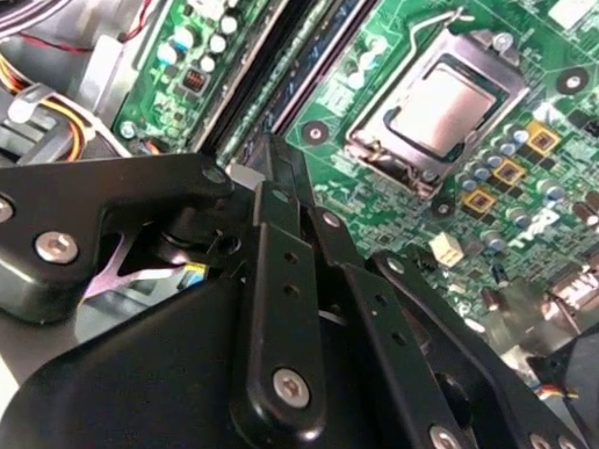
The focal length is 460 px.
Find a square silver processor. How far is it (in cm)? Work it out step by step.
Location: (433, 109)
Edge pixels: (378, 171), (492, 49)
Span in pixels = √((492 − 378)² + (171 − 49)²) = 167 px
Real span ≈ 6.7 cm
Distance = focal length × real span ÷ span in pixels = 460 × 6.7 ÷ 167 = 18.5 cm
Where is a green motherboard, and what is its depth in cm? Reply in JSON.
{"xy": [456, 135], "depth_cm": 19.7}
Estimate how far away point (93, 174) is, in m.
0.095
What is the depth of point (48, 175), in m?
0.088
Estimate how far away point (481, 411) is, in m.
0.092
